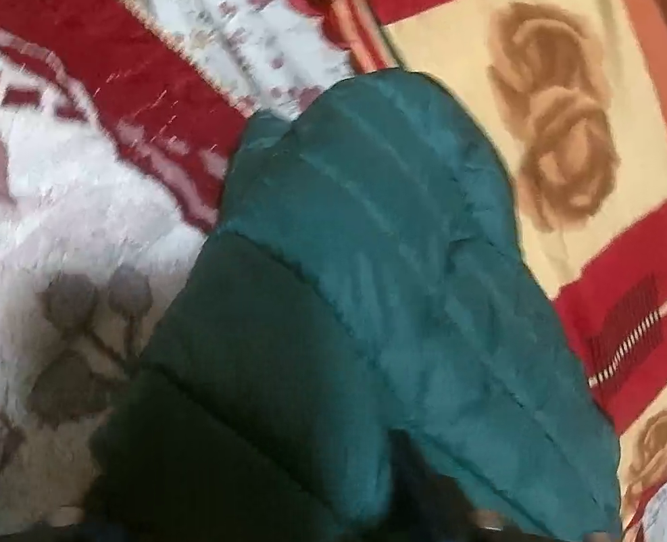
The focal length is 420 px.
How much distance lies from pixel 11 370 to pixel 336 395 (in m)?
0.093

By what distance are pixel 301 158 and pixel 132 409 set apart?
9.6 centimetres

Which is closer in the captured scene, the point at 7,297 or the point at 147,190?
the point at 7,297

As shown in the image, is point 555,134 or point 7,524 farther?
point 555,134

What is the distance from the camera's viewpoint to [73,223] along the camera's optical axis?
0.133 metres

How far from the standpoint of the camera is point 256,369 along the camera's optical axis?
101mm

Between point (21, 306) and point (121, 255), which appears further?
point (121, 255)

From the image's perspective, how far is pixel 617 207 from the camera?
343 mm

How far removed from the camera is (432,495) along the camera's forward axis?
0.275 feet

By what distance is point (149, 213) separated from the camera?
0.539 feet

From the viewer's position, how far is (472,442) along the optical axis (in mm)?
132

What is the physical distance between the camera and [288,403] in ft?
0.327

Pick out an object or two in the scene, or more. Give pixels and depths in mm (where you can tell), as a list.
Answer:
- red-and-cream rose blanket (616, 117)
- green puffer jacket (368, 328): 123 mm

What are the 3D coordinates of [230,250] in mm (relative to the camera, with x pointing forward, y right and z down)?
(121, -30, -6)

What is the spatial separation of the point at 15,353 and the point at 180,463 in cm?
6.0

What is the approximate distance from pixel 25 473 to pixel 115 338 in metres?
0.056

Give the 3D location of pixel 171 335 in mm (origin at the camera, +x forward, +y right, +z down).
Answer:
(103, -43, 16)

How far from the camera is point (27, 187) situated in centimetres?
12.9
